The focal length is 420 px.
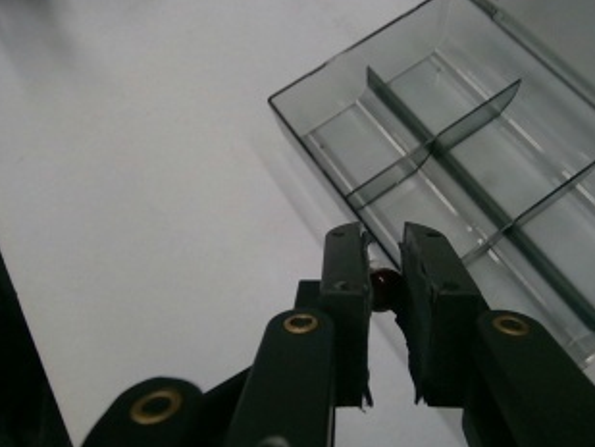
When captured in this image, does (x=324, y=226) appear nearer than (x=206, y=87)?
Yes

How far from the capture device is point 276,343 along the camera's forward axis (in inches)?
2.64

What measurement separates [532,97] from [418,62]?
73 mm

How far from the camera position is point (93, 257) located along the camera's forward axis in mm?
258

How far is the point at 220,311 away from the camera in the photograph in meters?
0.229

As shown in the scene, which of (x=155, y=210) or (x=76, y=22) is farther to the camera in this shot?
(x=76, y=22)

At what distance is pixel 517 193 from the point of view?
215 millimetres

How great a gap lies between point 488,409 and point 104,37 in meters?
0.354

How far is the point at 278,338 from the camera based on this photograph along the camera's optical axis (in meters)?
0.069

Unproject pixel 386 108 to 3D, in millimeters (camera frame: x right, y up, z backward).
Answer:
(54, 69, -249)

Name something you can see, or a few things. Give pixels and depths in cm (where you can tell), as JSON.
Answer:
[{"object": "clear grey compartment box", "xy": [545, 139]}, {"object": "small dark red bead", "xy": [384, 278], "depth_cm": 9.8}]

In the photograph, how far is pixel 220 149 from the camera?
0.875 ft

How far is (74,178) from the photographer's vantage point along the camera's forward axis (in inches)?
11.13

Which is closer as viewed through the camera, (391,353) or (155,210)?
(391,353)

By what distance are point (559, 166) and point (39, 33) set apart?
0.379 m

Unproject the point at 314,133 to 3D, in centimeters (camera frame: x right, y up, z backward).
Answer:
(1.1, 5.4, -25.5)

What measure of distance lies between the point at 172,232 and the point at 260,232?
5.4 centimetres

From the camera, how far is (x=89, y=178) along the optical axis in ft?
0.919
